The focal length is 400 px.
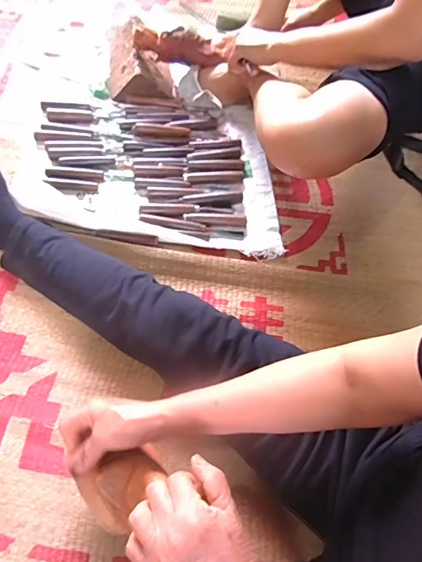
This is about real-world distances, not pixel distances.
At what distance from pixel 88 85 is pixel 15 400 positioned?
26.55 inches

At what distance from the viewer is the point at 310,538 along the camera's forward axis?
50.0 centimetres

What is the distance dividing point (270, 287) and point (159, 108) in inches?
18.19

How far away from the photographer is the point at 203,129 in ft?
2.771

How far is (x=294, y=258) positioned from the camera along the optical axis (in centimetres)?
72.2

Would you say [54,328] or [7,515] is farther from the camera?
[54,328]

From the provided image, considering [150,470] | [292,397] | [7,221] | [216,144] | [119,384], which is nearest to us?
[292,397]

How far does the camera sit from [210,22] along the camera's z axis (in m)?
1.029

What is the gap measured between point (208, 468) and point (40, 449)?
287 mm

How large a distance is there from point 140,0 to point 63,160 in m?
0.559

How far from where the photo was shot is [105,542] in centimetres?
47.1

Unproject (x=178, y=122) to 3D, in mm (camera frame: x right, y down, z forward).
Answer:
(-68, -321, 830)

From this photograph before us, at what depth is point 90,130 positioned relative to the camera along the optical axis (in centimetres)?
80.7

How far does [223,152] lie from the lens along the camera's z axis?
812 mm

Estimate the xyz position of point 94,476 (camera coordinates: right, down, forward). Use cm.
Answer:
(-13.1, 21.9, 42.5)

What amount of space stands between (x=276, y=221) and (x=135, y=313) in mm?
343

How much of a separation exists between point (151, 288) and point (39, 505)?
0.318m

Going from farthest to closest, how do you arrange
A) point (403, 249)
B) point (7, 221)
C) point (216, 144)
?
1. point (216, 144)
2. point (403, 249)
3. point (7, 221)

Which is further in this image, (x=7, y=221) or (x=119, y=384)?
(x=7, y=221)

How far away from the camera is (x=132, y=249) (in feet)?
2.199

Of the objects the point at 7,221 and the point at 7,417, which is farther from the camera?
the point at 7,221

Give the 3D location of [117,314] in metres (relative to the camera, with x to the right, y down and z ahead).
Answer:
(-0.130, 0.047, 0.542)

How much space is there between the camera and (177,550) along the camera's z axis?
11.88 inches
